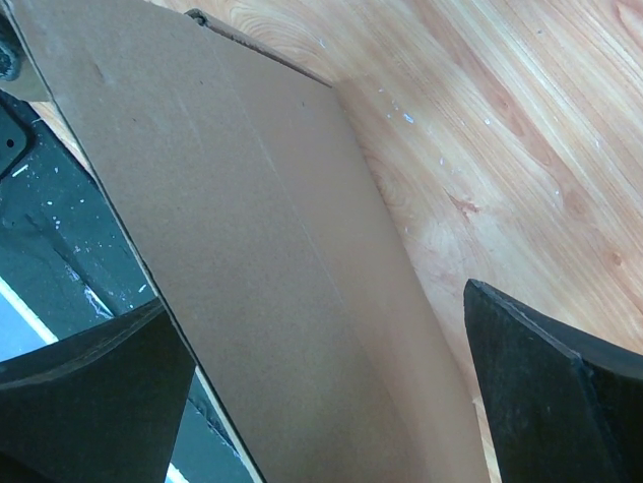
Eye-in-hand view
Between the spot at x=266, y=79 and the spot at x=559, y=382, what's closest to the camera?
the spot at x=559, y=382

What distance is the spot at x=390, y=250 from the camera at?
about 10.5 in

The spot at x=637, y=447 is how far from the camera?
about 2.4 in

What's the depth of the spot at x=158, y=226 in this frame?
about 3.4 in

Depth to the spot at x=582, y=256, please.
about 11.8 in

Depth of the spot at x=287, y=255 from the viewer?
about 5.2 in

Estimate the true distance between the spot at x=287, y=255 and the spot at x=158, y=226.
about 2.0 in

